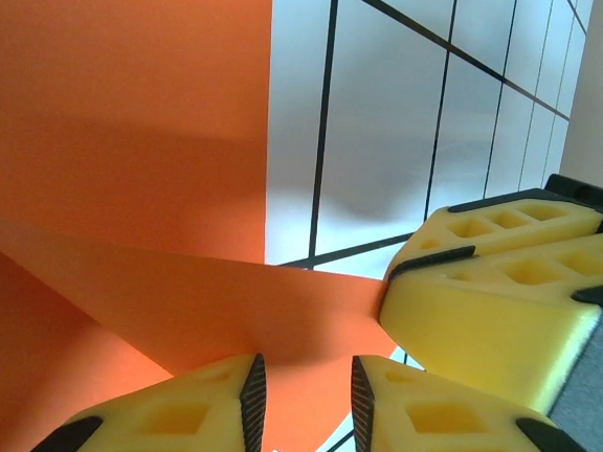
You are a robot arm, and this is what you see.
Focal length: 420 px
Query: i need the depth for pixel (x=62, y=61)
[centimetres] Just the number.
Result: 8.3
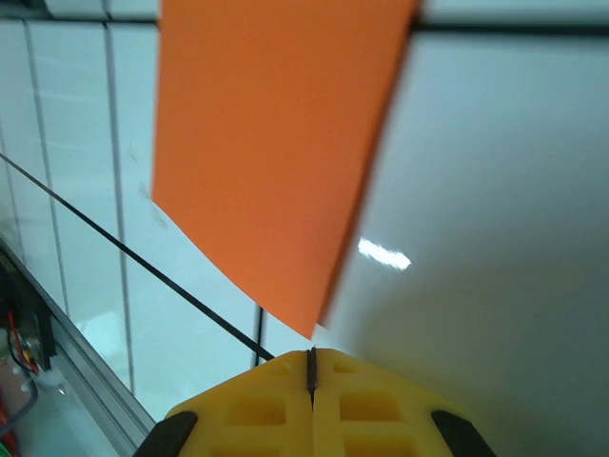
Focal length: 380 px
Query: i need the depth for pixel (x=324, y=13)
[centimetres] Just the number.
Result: 8.4
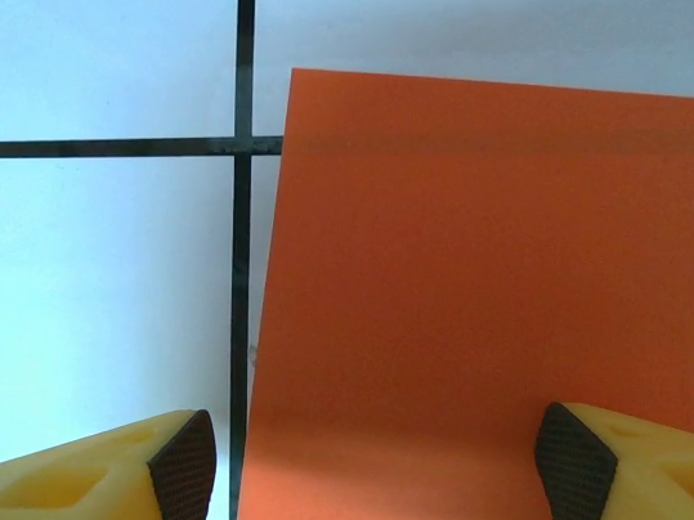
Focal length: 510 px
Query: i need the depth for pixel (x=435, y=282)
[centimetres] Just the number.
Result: 9.7
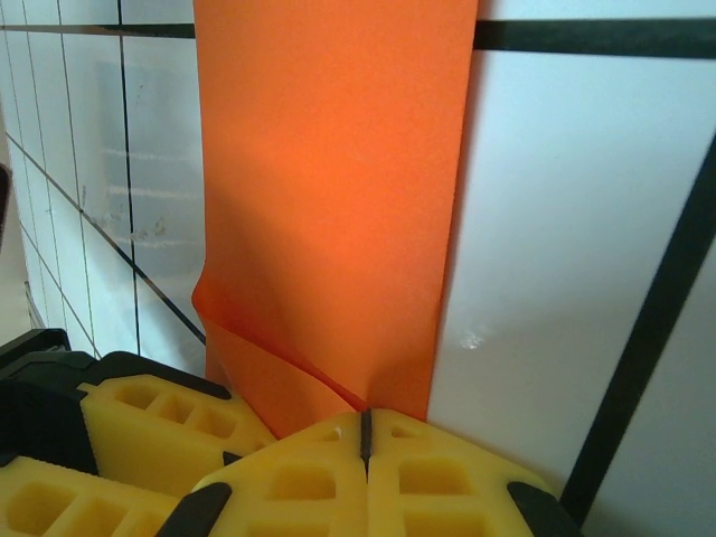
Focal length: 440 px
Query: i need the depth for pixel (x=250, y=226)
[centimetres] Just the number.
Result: 12.2
